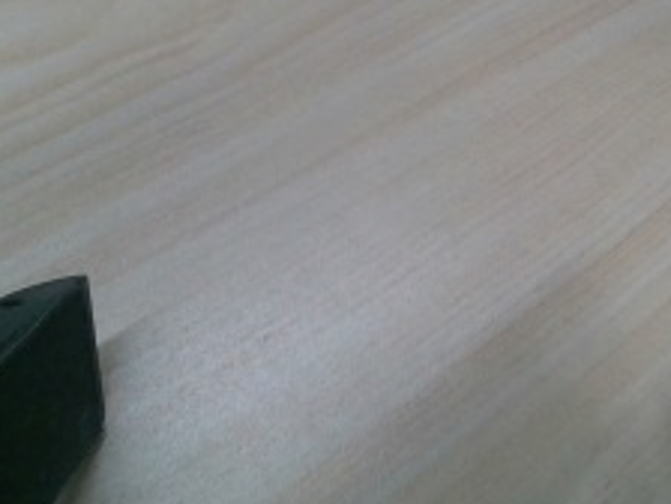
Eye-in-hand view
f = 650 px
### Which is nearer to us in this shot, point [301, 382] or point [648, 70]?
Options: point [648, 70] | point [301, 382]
point [301, 382]

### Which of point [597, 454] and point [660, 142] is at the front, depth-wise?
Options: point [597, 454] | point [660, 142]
point [597, 454]

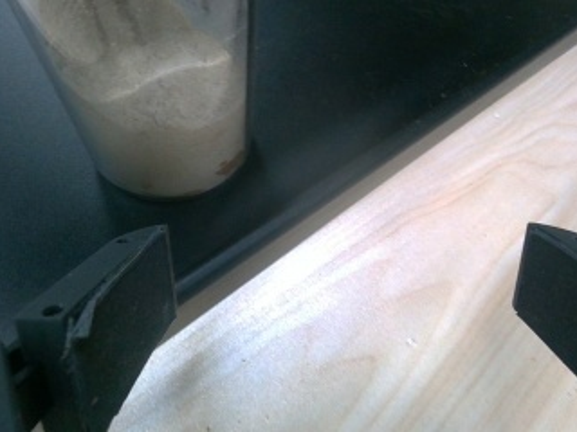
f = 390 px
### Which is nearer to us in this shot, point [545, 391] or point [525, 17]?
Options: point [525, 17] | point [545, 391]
point [545, 391]

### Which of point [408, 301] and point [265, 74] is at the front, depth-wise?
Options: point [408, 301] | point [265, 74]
point [408, 301]

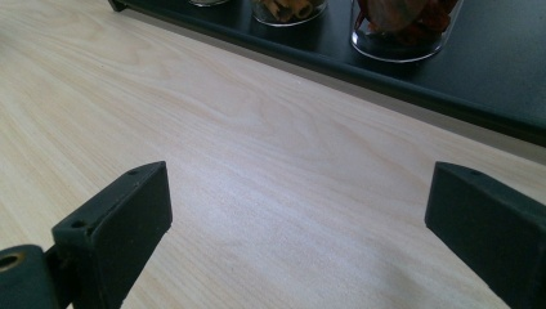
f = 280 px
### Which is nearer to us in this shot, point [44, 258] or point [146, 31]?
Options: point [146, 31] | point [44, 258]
point [44, 258]

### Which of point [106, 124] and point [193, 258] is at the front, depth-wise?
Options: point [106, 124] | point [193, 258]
point [193, 258]

